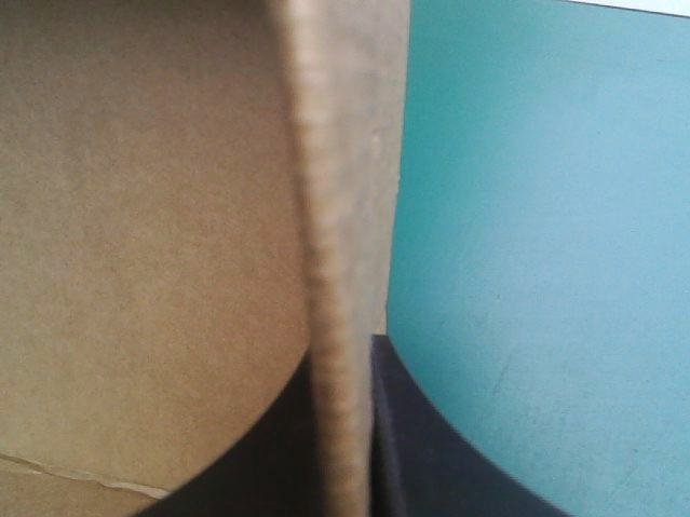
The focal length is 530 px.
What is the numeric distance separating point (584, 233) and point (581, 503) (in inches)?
6.43

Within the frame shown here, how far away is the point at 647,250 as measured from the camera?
1.127 ft

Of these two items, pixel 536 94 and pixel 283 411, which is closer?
pixel 283 411

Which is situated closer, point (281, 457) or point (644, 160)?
point (281, 457)

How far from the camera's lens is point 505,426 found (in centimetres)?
32.7

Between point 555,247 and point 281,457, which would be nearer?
point 281,457

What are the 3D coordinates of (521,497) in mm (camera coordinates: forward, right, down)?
(65, 21, 28)

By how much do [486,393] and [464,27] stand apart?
29.6 cm

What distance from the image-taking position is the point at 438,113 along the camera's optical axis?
416 millimetres

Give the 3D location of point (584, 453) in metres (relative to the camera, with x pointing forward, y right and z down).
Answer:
(0.313, 0.137, 0.111)

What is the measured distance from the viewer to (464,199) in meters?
0.39

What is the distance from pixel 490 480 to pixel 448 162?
35.0 cm

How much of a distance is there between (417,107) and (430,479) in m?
0.39

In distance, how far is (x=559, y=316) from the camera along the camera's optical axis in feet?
1.12

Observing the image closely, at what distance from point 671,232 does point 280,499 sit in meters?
0.36

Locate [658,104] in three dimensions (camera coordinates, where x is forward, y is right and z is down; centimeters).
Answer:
(37.8, 22.2, -11.0)

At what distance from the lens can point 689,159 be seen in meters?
0.36

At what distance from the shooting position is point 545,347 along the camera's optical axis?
1.107 feet

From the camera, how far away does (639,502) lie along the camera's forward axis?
0.980ft

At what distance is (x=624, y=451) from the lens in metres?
0.31

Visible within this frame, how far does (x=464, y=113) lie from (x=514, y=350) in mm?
184
